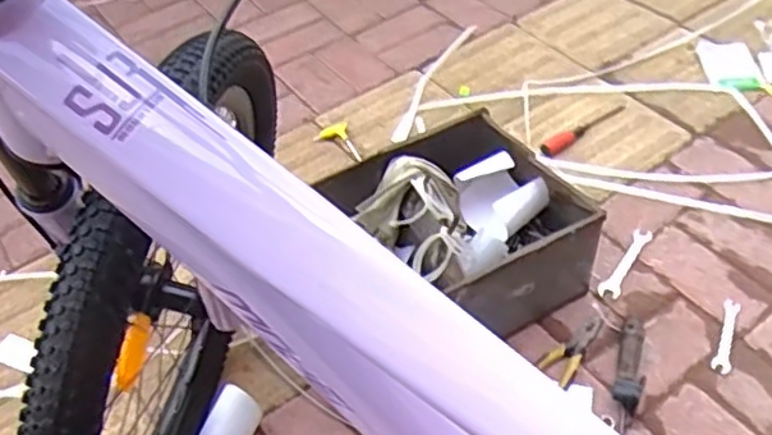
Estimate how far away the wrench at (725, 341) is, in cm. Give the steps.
Edges: (731, 299), (719, 374)
True span across the view ≈ 10.4 cm
Span in the image = √((731 - 719)² + (374 - 299)²) = 76 px
Focal length ≈ 740 px
Depth = focal length · true span / span in the image = 740 · 10.4 / 76 = 101.3 cm
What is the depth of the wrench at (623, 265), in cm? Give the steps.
Edges: (648, 230), (603, 297)
True span across the view ≈ 12.2 cm
Span in the image = √((648 - 603)² + (297 - 230)²) = 81 px
Depth = focal length · true span / span in the image = 740 · 12.2 / 81 = 111.5 cm
